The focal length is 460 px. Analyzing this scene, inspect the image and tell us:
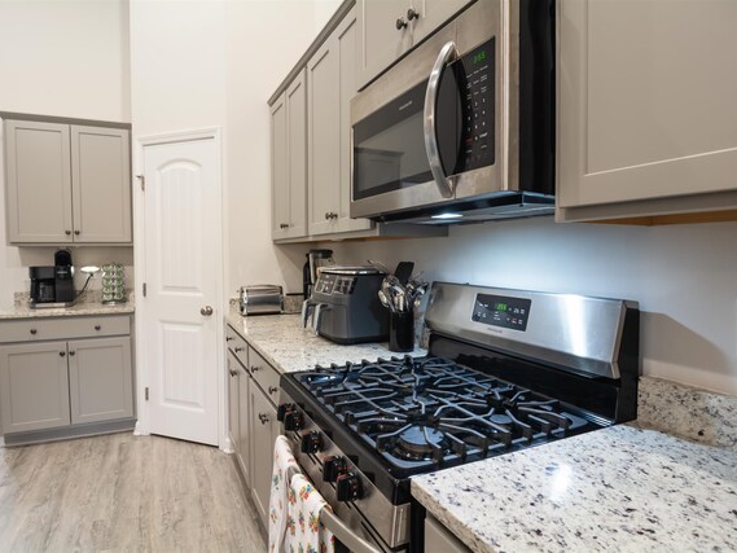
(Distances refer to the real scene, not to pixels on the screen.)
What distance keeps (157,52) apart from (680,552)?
357 cm

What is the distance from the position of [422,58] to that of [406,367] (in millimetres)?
915

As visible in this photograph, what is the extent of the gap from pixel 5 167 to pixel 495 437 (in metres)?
3.74

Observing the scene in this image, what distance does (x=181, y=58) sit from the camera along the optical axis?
9.94ft

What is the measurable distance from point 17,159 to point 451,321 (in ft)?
11.0

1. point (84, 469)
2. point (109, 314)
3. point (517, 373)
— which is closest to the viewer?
point (517, 373)

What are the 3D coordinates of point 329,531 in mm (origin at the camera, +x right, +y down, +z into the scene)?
(-82, 532, 951)

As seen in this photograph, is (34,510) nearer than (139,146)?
Yes

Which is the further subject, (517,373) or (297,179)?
(297,179)

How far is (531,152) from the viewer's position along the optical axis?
94 centimetres

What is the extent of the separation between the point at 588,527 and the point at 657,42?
730mm

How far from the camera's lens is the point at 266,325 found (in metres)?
2.44

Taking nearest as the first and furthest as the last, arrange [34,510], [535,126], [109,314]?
1. [535,126]
2. [34,510]
3. [109,314]

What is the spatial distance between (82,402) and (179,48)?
99.1 inches

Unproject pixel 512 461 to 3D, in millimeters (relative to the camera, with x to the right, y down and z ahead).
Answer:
(260, 336, 836)

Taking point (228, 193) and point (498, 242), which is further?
point (228, 193)

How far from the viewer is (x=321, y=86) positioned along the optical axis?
2112 mm

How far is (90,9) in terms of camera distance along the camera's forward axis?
363 centimetres

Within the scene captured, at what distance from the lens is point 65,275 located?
3.33 m

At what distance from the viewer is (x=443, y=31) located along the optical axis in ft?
3.67

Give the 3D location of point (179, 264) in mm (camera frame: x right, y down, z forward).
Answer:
(-1276, -78, 3047)

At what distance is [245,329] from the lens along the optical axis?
7.61ft

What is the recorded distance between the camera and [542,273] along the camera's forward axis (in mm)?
1338
